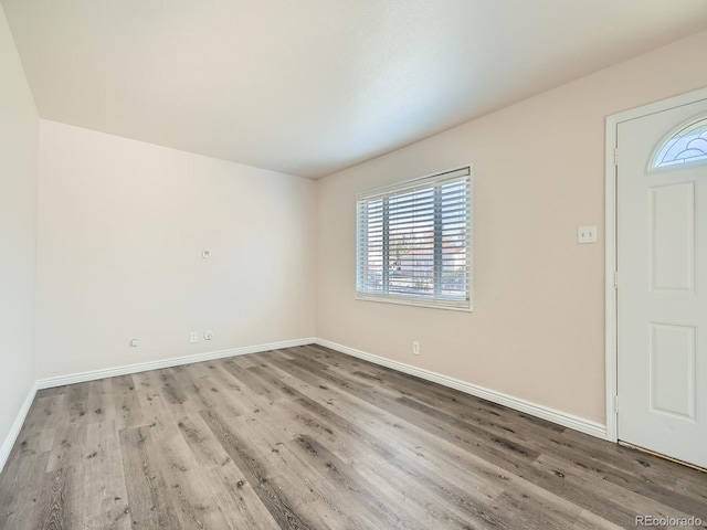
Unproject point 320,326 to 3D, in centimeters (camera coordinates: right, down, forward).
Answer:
(-51, 97, 493)

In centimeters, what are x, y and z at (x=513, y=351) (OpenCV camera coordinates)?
(137, 74, 268)

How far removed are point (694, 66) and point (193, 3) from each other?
2941 mm

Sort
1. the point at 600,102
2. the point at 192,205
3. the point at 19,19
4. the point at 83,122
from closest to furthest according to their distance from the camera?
the point at 19,19
the point at 600,102
the point at 83,122
the point at 192,205

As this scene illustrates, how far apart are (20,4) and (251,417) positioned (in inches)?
115

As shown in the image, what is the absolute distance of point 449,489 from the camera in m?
1.68

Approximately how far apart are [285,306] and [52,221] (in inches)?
109

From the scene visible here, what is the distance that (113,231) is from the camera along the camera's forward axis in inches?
134

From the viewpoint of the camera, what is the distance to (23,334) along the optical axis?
8.13 ft

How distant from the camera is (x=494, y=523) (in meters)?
1.45

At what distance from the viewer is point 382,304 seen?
12.9 ft

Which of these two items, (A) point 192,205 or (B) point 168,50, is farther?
(A) point 192,205

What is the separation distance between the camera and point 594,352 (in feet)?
7.38

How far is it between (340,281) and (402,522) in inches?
130

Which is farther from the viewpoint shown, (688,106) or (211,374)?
(211,374)

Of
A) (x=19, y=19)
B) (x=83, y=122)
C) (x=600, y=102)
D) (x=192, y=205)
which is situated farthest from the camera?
(x=192, y=205)

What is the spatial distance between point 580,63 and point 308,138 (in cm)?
241

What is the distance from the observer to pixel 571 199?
2365mm

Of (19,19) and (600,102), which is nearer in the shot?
(19,19)

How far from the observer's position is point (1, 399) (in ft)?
6.22

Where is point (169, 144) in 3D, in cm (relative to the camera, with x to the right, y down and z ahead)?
(-213, -140, 363)

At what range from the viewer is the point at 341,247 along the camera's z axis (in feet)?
15.1

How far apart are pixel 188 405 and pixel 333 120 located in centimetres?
288
